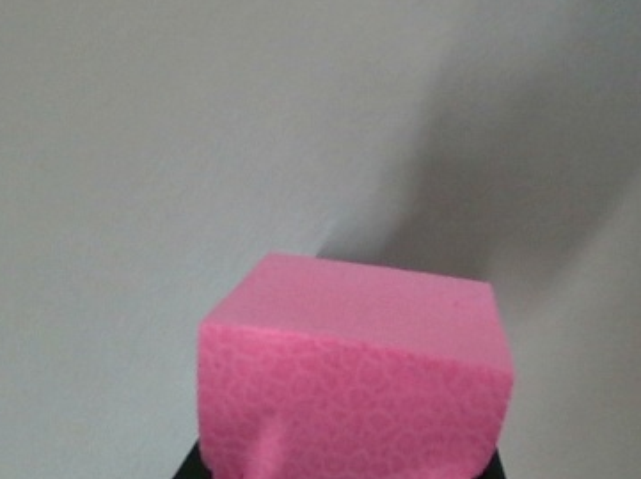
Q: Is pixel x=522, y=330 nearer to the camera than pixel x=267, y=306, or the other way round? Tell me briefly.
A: Pixel x=267, y=306.
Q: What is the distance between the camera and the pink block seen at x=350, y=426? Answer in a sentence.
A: It's about 12.9 centimetres away.
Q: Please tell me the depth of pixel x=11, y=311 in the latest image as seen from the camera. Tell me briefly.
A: Roughly 32.2 centimetres from the viewpoint.
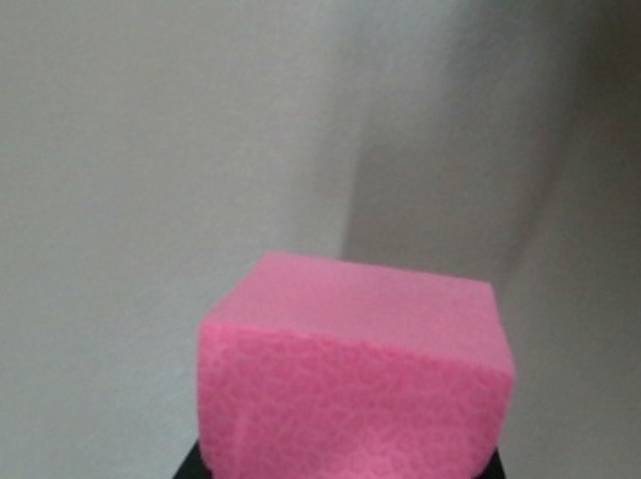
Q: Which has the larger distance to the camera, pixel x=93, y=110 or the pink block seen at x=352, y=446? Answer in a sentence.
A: Pixel x=93, y=110 is the farther one.
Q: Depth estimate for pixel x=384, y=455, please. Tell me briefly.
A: About 12.9 centimetres from the camera.
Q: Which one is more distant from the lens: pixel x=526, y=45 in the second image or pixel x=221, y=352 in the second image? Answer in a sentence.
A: The farther one is pixel x=526, y=45 in the second image.
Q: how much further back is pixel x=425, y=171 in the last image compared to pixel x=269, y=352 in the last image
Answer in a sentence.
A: Pixel x=425, y=171 in the last image is 12.1 centimetres farther back.
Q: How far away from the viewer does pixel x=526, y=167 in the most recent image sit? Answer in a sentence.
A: Pixel x=526, y=167 in the most recent image sits about 24.5 centimetres away.
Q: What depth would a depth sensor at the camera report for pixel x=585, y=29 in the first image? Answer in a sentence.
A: I'd estimate 25.5 centimetres.
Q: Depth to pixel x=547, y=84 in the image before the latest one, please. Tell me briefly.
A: Close to 26.1 centimetres.
